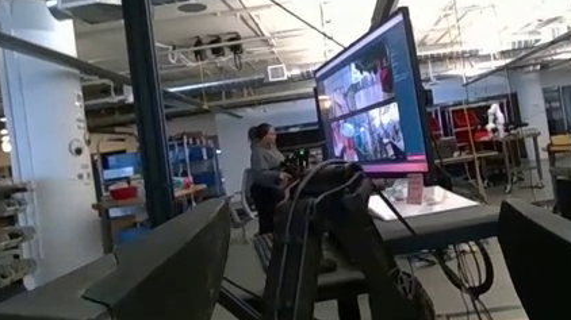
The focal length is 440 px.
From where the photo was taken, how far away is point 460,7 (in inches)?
187.25

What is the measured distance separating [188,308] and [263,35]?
552.1 centimetres

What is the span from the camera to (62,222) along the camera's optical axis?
12.872 ft

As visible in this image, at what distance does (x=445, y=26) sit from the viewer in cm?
490.7

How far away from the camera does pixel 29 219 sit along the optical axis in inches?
151.41

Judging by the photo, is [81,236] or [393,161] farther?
[81,236]

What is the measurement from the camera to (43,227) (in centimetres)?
387.0

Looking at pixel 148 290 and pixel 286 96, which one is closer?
pixel 148 290

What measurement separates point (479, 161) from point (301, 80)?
2.454 metres

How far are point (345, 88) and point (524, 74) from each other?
4.699 metres

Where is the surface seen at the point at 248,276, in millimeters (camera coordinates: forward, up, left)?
(1219, -316, 98)

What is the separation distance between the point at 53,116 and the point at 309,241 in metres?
4.051

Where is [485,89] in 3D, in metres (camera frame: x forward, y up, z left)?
(5.185, 0.871, -2.474)

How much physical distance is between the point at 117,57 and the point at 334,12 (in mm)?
2454

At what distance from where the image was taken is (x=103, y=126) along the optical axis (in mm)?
5556

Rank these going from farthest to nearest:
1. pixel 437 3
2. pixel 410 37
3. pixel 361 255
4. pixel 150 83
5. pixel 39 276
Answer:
pixel 437 3
pixel 39 276
pixel 410 37
pixel 150 83
pixel 361 255

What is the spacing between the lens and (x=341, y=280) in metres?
1.065

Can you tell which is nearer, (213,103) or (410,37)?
(410,37)

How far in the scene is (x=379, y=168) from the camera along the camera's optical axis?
4.129 feet

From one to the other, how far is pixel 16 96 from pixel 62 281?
440.8cm

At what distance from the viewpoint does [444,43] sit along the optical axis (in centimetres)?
500.8

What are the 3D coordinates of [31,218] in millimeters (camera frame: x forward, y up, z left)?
(3845, -481, 2109)

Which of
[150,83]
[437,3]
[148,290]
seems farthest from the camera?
[437,3]
